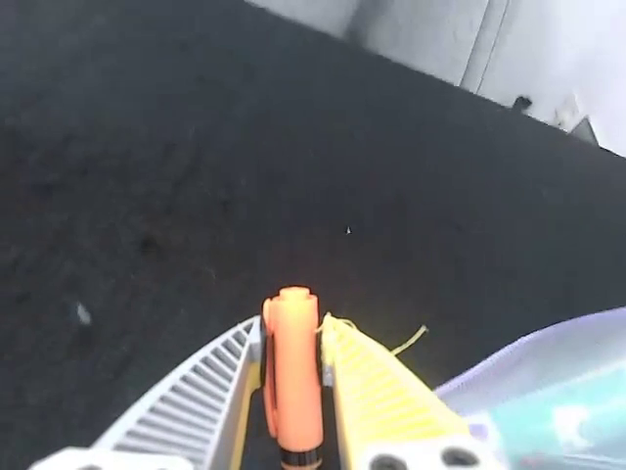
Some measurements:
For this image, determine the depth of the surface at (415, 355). Approx. 9.0 in.
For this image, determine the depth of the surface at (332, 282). Approx. 9.3 in.
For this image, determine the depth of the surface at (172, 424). Approx. 3.2 in.
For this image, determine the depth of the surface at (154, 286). Approx. 8.1 in.
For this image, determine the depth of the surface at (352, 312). Approx. 9.1 in.
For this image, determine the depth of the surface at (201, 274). Approx. 8.5 in.
